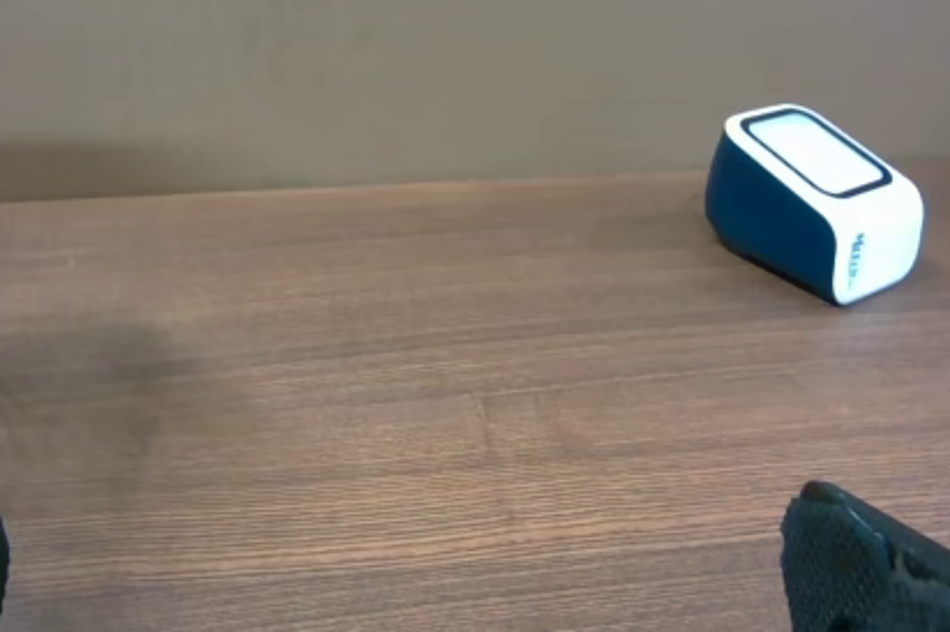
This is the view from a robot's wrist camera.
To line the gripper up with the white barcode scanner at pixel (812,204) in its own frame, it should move 0.251 m right and 0.093 m down.
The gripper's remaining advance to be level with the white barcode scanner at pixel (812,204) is 0.350 m.
